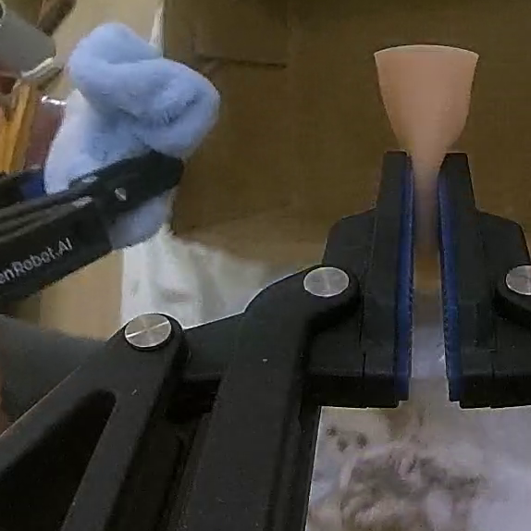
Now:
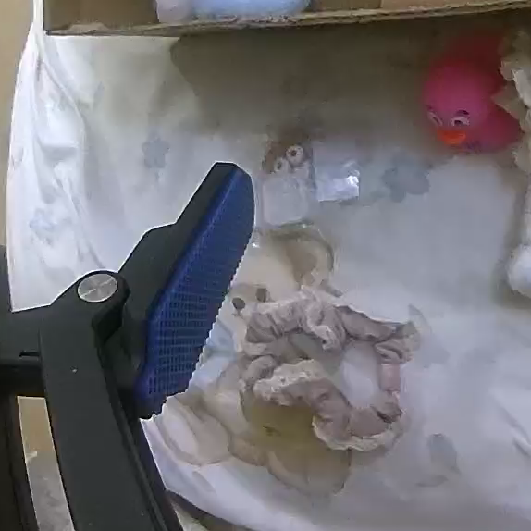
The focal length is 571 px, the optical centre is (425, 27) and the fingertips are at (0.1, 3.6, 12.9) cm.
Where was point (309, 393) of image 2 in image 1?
[399, 523]
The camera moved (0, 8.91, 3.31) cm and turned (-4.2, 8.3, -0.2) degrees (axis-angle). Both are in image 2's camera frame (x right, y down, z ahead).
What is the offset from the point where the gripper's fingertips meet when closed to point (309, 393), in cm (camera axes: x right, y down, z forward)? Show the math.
In image 1: (399, 523)
Lens distortion: too large to triangulate
Estimated depth ≈ 18.0 cm
Right of the camera ≈ -4.4 cm
Down from the camera ≈ 13.8 cm
Offset = (right, down, depth) − fingertips = (-4.4, 13.8, 18.0) − (0.1, 3.6, 12.9) = (-4.5, 10.2, 5.1) cm
Between the fingers? no
